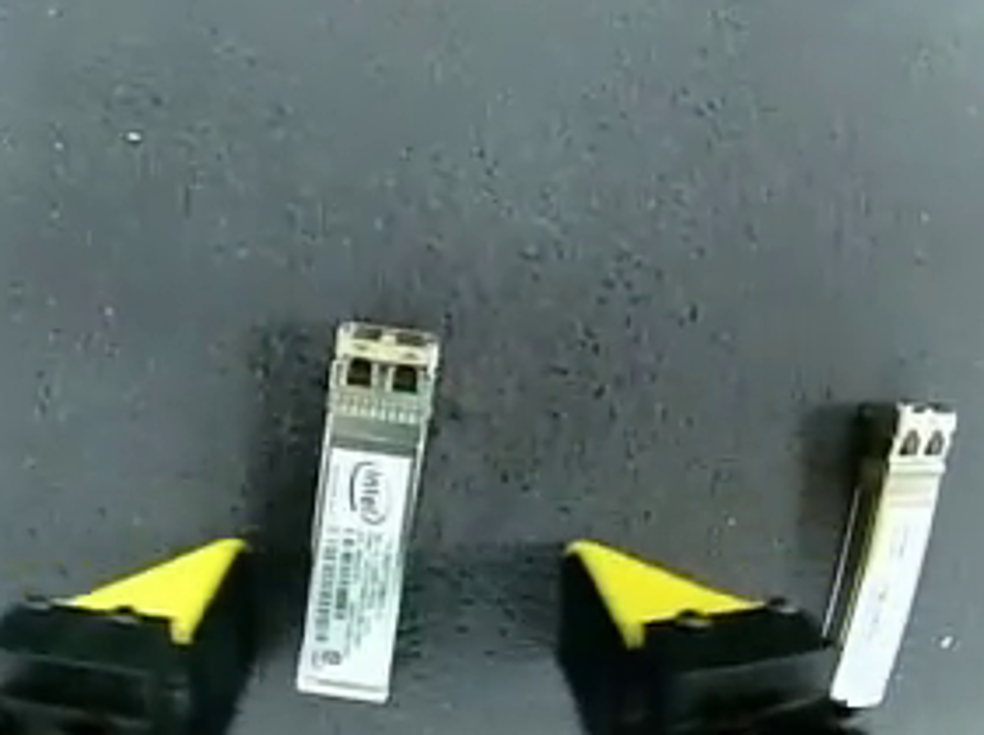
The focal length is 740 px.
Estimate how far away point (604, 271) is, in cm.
11.2
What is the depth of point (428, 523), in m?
0.11
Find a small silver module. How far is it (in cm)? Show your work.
Position in the image: (355, 554)
Opposite edges: (315, 506), (412, 519)
Size in pixels = sqrt((412 - 315)**2 + (519 - 506)**2) = 98 px
Physical size ~ 1.3 cm
Depth = focal length * physical size / size in pixels = 740 * 1.3 / 98 = 9.8 cm
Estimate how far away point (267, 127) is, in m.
0.11
